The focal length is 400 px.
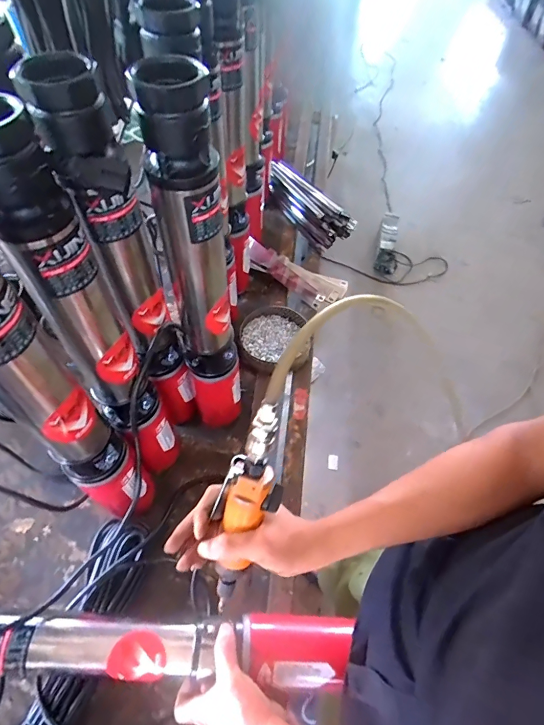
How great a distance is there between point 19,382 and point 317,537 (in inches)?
11.94

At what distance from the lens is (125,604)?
531 mm

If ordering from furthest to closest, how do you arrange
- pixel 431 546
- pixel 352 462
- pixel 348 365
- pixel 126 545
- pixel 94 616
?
pixel 348 365 → pixel 352 462 → pixel 126 545 → pixel 94 616 → pixel 431 546

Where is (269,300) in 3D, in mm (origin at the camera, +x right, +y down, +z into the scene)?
(-5, -142, 910)

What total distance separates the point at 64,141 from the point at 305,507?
1420mm

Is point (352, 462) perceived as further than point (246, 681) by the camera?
Yes

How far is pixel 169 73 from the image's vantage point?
0.29 metres

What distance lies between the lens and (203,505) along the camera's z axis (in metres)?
0.39

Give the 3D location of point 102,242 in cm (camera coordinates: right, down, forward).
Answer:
(-15.8, -11.2, 37.0)

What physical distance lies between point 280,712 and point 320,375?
1370mm

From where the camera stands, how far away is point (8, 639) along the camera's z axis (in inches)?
17.22

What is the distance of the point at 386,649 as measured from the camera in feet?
1.40

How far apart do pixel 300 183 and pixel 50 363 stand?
2.877 ft

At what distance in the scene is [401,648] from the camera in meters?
0.41

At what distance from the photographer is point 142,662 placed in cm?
44.9

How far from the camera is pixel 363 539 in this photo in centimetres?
40.2

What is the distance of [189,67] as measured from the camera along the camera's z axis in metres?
0.29

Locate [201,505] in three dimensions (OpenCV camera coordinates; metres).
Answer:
(-0.069, 0.139, 0.386)

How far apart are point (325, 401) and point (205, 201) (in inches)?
54.57

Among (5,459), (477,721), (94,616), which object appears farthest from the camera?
(5,459)

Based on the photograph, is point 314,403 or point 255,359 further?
point 314,403

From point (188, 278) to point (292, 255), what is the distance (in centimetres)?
61.3

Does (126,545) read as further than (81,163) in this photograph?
Yes
